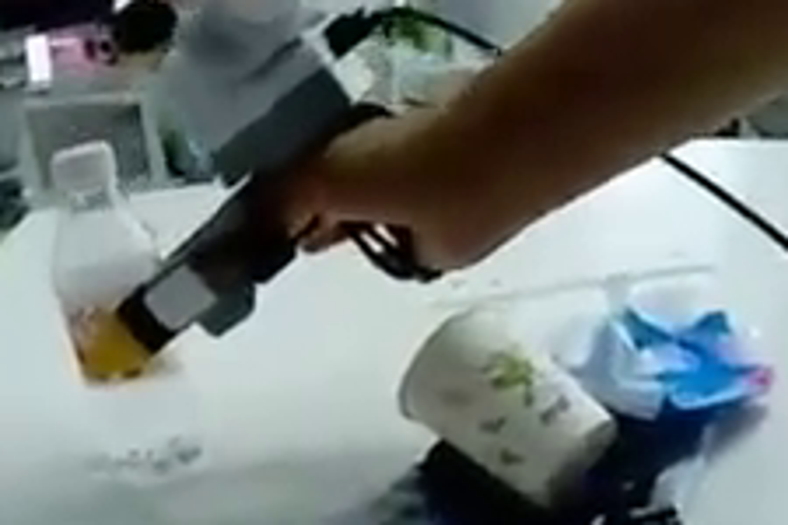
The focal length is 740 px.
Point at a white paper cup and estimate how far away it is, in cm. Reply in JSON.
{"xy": [478, 390], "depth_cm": 32.3}
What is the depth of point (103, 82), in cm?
201.5
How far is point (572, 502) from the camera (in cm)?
30.9
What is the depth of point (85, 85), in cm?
201.6
